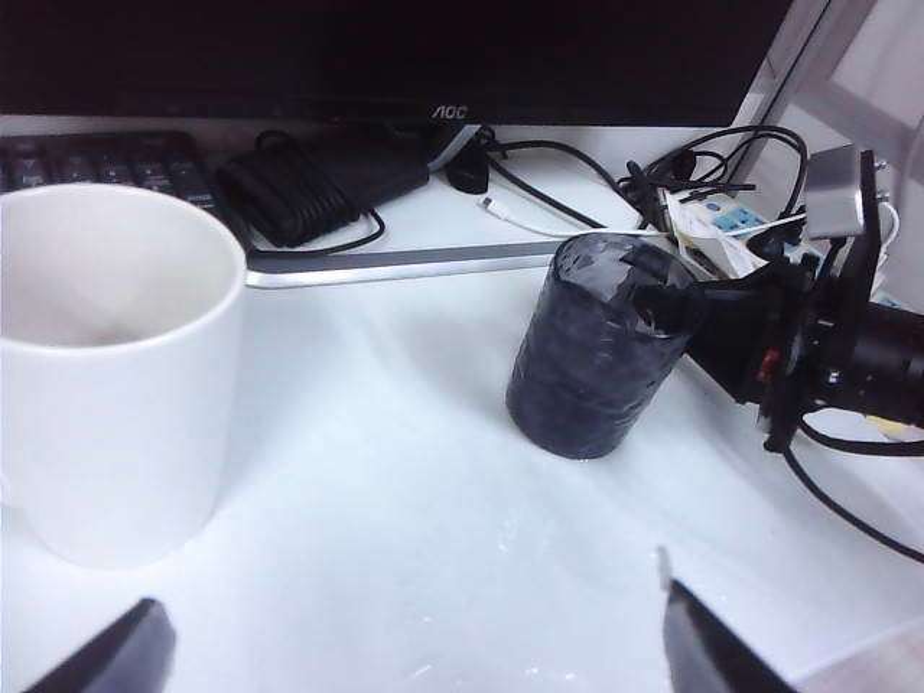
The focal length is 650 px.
1. Which should be considered closer to the gripper's fingertips, the white cup @ (123, 277) or the monitor @ (328, 61)?
white cup
2. In the wrist camera image, does the monitor @ (328, 61) need to be moved right or left to be at the black keyboard @ (159, 162)?
left
3. The white cup @ (123, 277) doesn't move. Which direction in the frame, up or down, does the black keyboard @ (159, 162) have to travel to reach it?
down
4. If the black keyboard @ (159, 162) stays put, does the white cup @ (123, 277) need a nudge closer to the camera or farther from the camera to meet it?
farther
